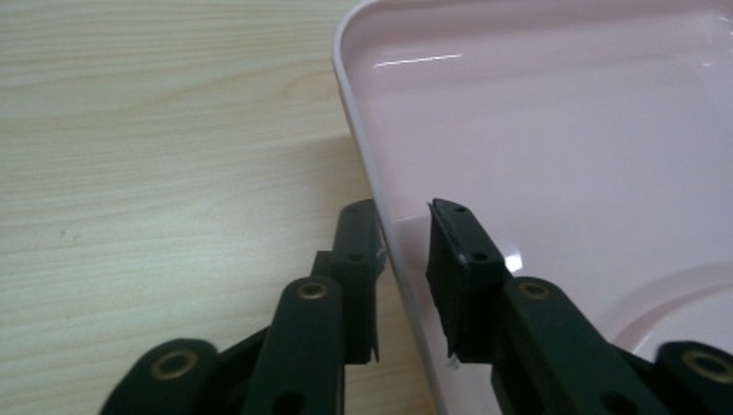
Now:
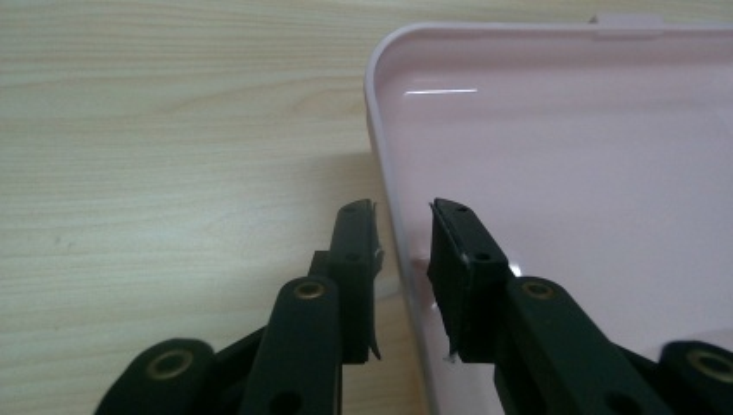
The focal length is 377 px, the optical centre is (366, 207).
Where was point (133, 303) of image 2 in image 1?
[140, 289]
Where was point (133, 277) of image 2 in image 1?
[138, 264]
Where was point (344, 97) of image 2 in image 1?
[332, 79]
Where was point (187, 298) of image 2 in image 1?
[192, 281]
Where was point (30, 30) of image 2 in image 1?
[21, 34]
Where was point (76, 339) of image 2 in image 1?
[88, 327]
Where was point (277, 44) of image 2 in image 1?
[262, 31]
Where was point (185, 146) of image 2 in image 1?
[180, 135]
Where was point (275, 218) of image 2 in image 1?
[273, 199]
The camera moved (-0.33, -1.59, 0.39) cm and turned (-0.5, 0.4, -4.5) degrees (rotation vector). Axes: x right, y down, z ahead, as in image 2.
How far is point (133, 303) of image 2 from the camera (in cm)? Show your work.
Match in image 1: (140, 289)
Lens distortion: small
Without the rotation = (140, 289) rotated by (0.5, -0.4, 4.5) degrees = (131, 268)
Parallax in y = 268 - 303 = -35 px
Pixels from centre = 268 - 207 = 61 px
Depth = (focal length · move down - pixels from centre · move ahead) / parallax = (377 · (-1.59) - 61 · 0.39) / (-35) = (-599.43 - 23.79) / (-35) = -623.22 / (-35) = 17.8 cm
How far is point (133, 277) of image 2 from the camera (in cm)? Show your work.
Match in image 1: (138, 264)
Lens distortion: small
Without the rotation = (138, 264) rotated by (0.5, -0.4, 4.5) degrees = (131, 243)
Parallax in y = 243 - 277 = -34 px
Pixels from centre = 243 - 207 = 36 px
Depth = (focal length · move down - pixels from centre · move ahead) / parallax = (377 · (-1.59) - 36 · 0.39) / (-34) = (-599.43 - 14.04) / (-34) = -613.47 / (-34) = 18.0 cm
